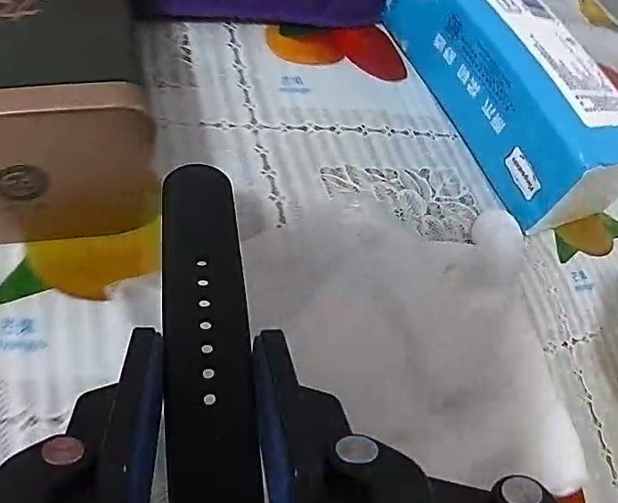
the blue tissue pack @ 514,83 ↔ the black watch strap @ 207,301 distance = 0.181 meters
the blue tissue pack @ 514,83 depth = 0.233 meters
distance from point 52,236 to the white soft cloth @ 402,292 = 0.131 meters
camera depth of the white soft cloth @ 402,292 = 0.211 meters
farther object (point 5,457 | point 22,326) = point 22,326
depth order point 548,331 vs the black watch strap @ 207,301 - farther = point 548,331
